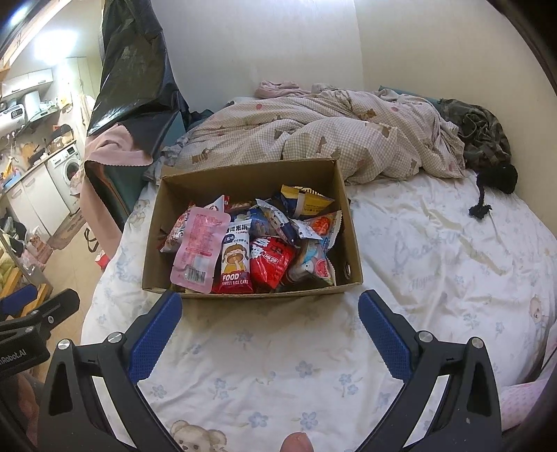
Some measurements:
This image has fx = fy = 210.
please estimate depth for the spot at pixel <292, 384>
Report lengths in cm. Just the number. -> 21
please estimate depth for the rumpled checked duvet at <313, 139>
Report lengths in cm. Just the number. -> 50
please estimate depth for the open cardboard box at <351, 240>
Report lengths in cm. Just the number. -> 25
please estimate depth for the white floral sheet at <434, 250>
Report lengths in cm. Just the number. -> 29
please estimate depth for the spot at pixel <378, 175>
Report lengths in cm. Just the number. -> 54
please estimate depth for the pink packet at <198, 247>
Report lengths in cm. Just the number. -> 27
